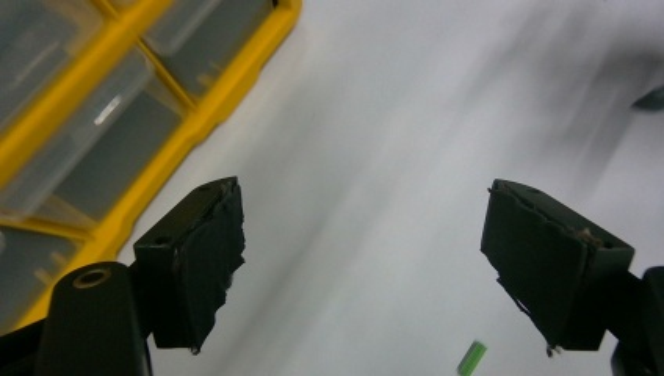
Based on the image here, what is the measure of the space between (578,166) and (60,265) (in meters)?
0.396

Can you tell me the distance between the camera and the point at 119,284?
0.062m

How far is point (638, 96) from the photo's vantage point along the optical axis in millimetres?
286

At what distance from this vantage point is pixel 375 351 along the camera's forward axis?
0.238 meters

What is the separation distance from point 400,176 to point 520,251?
0.193 metres

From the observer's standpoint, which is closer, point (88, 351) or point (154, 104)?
point (88, 351)

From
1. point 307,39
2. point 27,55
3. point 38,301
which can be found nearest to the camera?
point 27,55

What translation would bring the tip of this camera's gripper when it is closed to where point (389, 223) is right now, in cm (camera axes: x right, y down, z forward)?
(3.5, 1.9, 15.0)

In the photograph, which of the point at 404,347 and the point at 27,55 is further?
the point at 404,347

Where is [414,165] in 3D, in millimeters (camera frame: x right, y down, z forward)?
(67, -19, 277)

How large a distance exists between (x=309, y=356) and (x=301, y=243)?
8.0 cm

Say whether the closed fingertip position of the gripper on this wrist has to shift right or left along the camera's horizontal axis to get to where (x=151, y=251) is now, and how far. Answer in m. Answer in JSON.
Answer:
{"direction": "left", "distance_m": 0.044}

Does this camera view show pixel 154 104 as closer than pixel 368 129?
Yes

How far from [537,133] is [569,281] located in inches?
9.95

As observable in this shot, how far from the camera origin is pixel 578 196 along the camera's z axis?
26.4 centimetres

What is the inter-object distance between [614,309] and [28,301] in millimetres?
312

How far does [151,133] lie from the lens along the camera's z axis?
24.7 centimetres

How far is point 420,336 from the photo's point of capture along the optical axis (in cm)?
24.0

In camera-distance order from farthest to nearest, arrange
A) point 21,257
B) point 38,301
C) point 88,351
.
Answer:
point 38,301, point 21,257, point 88,351

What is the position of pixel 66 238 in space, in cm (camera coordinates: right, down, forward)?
(-17.9, 3.4, 22.8)

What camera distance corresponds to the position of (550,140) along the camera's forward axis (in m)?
0.278

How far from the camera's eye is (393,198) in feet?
0.884

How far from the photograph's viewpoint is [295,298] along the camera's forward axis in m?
0.250

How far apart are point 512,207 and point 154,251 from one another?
3.25 inches

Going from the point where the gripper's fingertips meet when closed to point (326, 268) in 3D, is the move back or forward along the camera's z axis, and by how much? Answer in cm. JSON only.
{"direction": "forward", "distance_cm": 14.2}

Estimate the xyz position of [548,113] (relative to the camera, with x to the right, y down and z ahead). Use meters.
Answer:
(0.183, -0.063, 0.285)

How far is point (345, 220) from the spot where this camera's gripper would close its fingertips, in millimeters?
153
